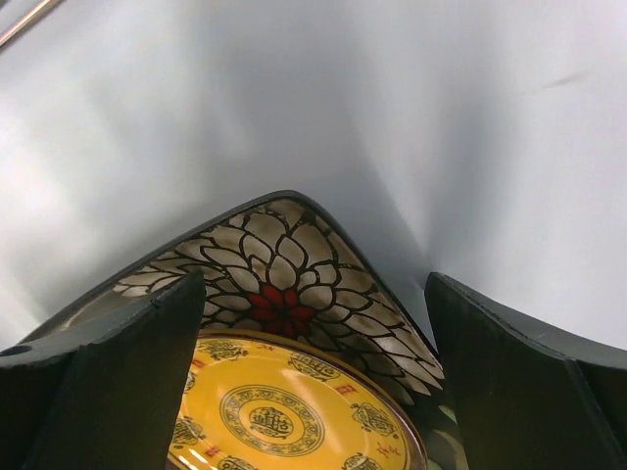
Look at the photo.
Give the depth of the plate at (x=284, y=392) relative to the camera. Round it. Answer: Around 0.16 m.
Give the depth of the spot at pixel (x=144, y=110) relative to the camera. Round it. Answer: Around 0.15 m.
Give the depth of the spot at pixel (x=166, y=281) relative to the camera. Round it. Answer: Around 0.15 m.
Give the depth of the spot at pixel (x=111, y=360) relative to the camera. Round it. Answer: Around 0.08 m.
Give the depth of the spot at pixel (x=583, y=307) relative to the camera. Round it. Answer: Around 0.15 m.
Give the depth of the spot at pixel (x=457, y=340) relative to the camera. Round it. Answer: Around 0.12 m.
